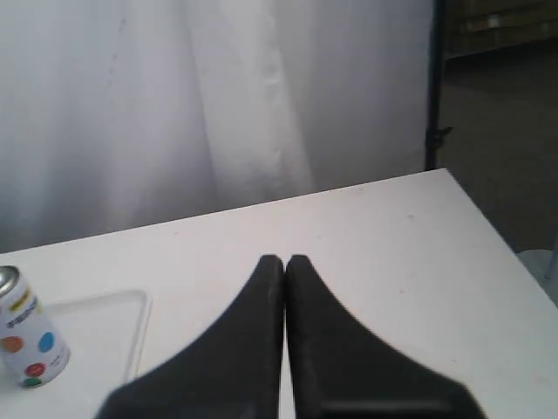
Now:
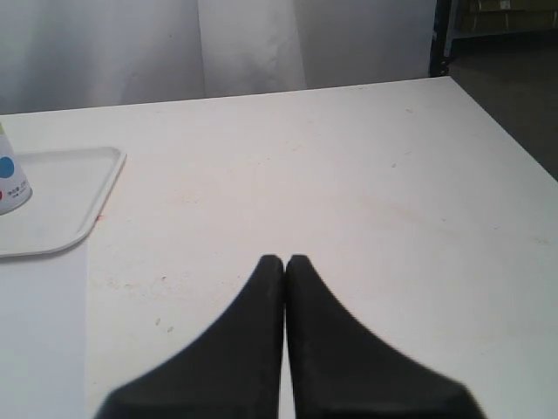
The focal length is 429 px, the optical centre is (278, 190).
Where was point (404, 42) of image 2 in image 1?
[396, 127]
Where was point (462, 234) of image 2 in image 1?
[475, 379]
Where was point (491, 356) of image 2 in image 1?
out of view
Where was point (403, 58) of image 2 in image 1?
[397, 141]
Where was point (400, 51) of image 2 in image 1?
[394, 135]
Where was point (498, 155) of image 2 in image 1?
[499, 272]
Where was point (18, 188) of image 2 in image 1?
[59, 355]
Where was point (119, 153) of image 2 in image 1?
[145, 295]
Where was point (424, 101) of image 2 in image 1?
[423, 203]
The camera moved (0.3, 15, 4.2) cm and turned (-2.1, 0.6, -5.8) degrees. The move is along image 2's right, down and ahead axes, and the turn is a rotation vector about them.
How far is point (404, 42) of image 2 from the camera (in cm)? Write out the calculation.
In image 1: (396, 127)
Lens distortion: small
Without the rotation = (396, 127) rotated by (2.1, -0.6, 5.8) degrees = (398, 123)
Shift in y = 123 − 42 = 81 px
Pixels from centre = 123 − 190 = -67 px
Depth = (focal length × move down − pixels from centre × move ahead) / shift = (429 × 15 − (-67) × 4.2) / 81 = (6435 − (-281.4)) / 81 = 6716.4 / 81 = 82.9 cm
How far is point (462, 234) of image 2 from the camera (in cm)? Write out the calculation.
In image 1: (475, 379)
Lens distortion: small
Without the rotation = (475, 379) rotated by (2.1, -0.6, 5.8) degrees = (448, 378)
Shift in y = 378 − 234 = 144 px
Pixels from centre = 378 − 190 = 188 px
Depth = (focal length × move down − pixels from centre × move ahead) / shift = (429 × 15 − 188 × 4.2) / 144 = (6435 − 789.6) / 144 = 5645.4 / 144 = 39.2 cm
